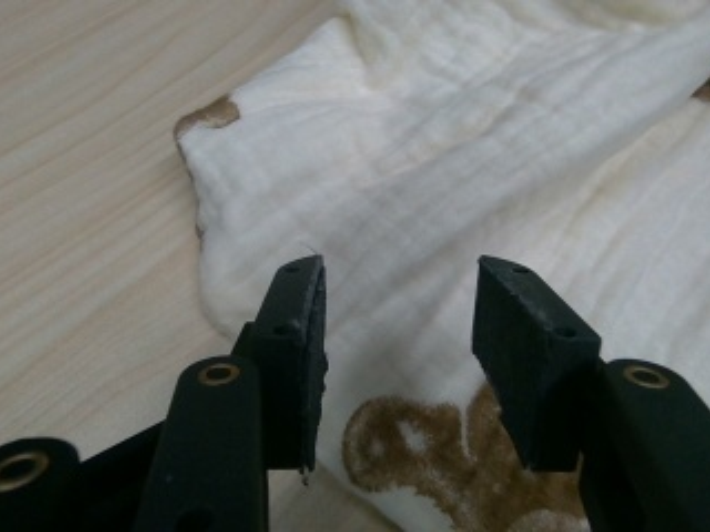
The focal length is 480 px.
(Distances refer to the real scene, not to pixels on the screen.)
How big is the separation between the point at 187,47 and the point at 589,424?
0.198m

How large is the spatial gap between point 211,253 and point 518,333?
0.101 meters

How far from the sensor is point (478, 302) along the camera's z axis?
10.0 cm

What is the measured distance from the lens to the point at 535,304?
0.081 meters

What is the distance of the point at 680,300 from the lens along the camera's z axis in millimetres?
140

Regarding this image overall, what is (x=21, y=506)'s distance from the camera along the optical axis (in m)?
0.051

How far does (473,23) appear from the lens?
0.181 m

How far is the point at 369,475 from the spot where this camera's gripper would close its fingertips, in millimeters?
46

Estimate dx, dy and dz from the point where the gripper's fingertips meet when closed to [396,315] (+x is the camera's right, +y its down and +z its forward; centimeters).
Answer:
(0.1, 0.7, 2.7)

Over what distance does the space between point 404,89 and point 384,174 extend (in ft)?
0.121

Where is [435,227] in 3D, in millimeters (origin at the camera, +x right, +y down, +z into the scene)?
(26, -12, 153)

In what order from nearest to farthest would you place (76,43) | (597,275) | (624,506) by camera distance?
(624,506) → (597,275) → (76,43)

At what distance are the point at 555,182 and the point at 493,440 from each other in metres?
0.084

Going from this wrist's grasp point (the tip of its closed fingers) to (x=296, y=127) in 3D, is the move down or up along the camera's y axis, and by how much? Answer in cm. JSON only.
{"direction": "up", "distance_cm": 5.4}

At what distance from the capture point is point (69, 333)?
140 mm

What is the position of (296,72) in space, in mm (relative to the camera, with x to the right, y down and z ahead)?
(-21, -69, 172)

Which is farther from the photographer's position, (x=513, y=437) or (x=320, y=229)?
(x=320, y=229)

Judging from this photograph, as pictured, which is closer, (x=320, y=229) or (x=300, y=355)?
(x=300, y=355)

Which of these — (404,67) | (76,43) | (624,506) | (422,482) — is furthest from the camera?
(76,43)

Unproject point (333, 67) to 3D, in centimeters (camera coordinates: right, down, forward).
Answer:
(-0.8, -7.3, 17.6)

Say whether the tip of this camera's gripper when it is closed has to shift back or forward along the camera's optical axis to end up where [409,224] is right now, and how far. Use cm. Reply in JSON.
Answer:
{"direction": "forward", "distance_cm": 4.1}

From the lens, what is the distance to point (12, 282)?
0.149 meters

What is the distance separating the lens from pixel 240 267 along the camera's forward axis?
0.487 feet

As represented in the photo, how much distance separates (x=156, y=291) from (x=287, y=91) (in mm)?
81

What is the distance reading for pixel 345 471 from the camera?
0.398ft

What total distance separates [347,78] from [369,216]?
0.183ft

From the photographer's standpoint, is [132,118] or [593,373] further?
[132,118]
